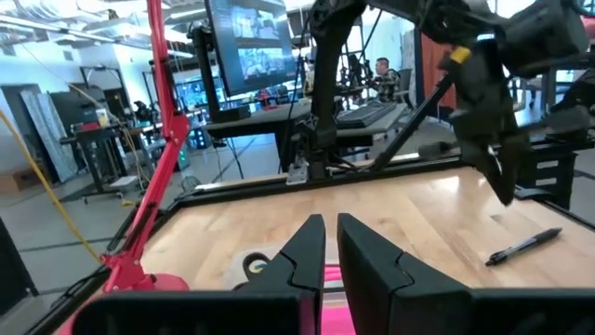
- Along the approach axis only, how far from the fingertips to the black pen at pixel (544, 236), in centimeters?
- About 24.4cm.
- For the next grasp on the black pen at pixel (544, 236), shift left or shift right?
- Right.
